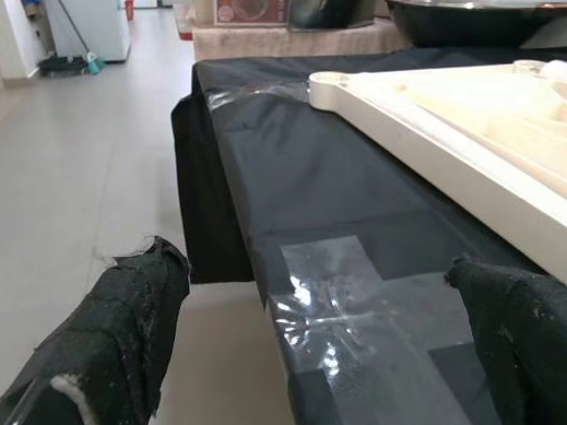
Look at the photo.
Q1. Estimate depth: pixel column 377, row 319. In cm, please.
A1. 24.8 centimetres, roughly.

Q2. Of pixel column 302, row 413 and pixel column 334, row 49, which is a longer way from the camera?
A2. Pixel column 334, row 49 is the more distant one.

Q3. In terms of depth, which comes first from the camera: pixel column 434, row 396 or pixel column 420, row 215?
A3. It's pixel column 434, row 396.

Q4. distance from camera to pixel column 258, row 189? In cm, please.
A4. About 37.9 centimetres.

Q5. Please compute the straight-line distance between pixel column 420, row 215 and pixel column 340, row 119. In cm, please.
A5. 21.4 centimetres or so.

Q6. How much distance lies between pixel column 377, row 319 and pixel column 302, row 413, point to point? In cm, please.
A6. About 7.1 centimetres.

